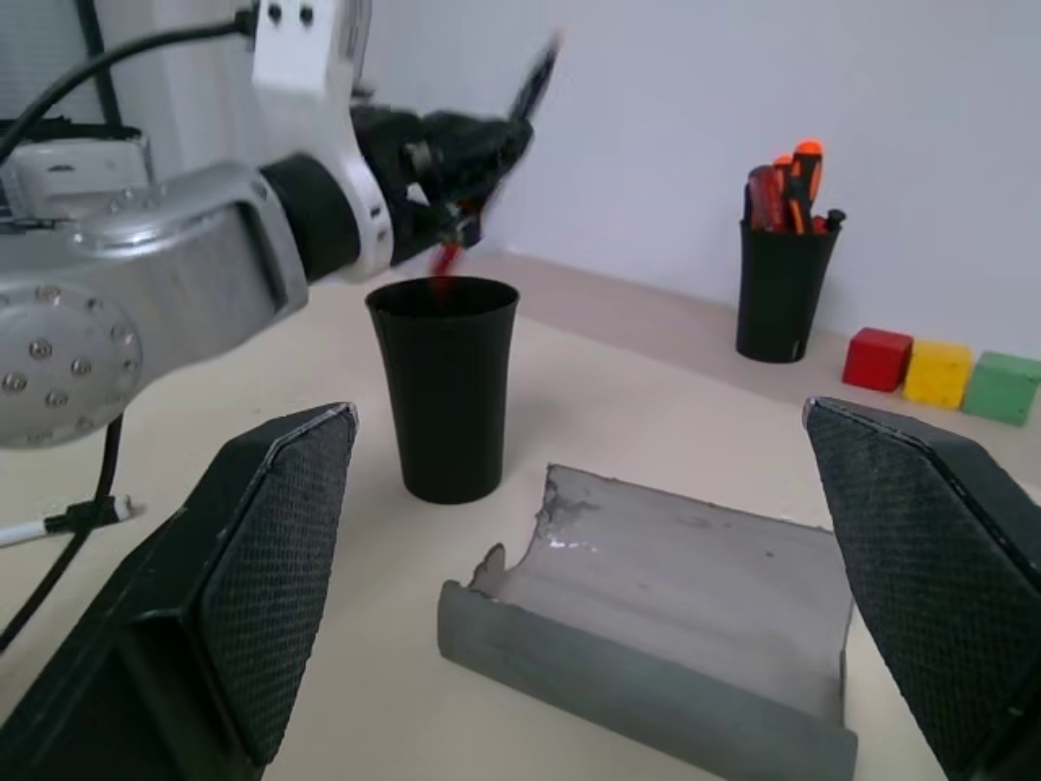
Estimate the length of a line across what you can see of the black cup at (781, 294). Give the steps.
Physical size ≈ 6.2 cm
Opposite edges: (741, 291), (818, 297)
Size in the image = √((818 - 741)² + (297 - 291)²) = 77 px
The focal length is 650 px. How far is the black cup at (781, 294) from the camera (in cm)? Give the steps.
Distance = focal length · physical size / size in the image = 650 · 6.2 / 77 = 52.3 cm
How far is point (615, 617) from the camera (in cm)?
28.0
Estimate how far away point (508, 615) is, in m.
0.236
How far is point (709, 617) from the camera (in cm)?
27.8
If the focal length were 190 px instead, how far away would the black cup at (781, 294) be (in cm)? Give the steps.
Distance = focal length · physical size / size in the image = 190 · 6.2 / 77 = 15.3 cm
